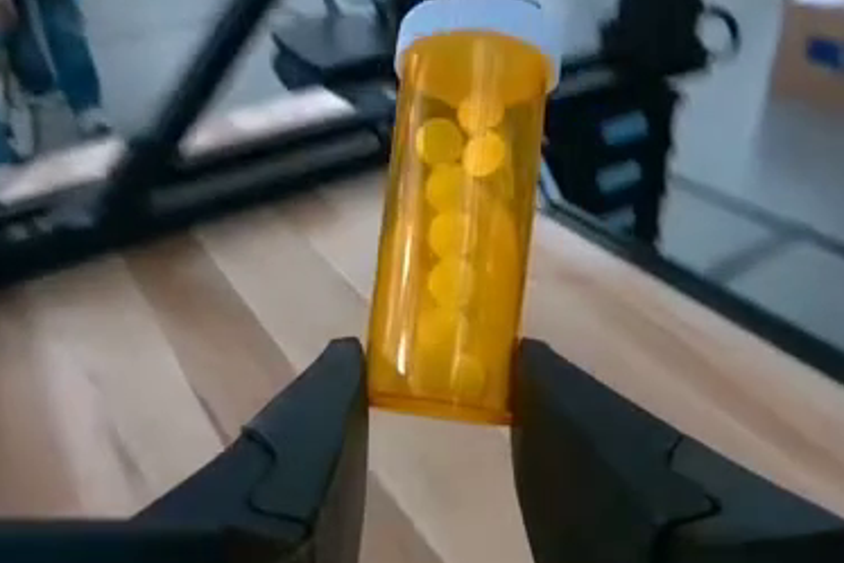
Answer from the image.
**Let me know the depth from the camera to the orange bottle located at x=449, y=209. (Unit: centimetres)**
10.1 cm

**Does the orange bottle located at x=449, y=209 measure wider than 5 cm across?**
no

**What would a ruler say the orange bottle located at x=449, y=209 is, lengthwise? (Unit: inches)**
2.2 in

